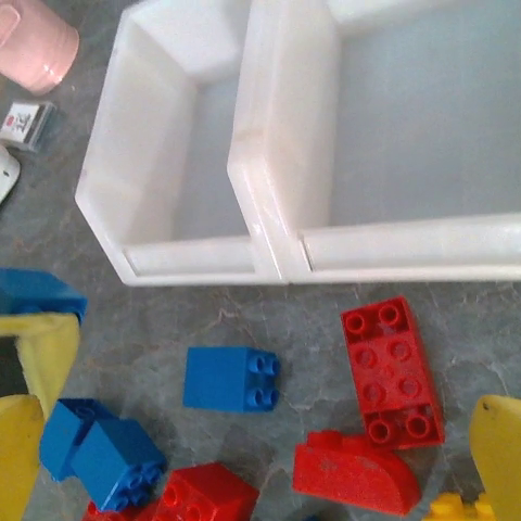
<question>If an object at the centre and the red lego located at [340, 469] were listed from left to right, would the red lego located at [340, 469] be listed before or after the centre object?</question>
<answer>after</answer>
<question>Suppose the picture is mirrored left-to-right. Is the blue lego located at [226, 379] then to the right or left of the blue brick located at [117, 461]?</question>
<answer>left</answer>
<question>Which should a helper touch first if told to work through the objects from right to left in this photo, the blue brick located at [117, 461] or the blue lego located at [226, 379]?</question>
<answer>the blue lego</answer>
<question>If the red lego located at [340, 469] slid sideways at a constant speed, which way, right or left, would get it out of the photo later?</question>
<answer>left</answer>
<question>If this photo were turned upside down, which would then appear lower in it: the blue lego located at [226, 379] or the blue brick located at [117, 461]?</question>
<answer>the blue lego</answer>
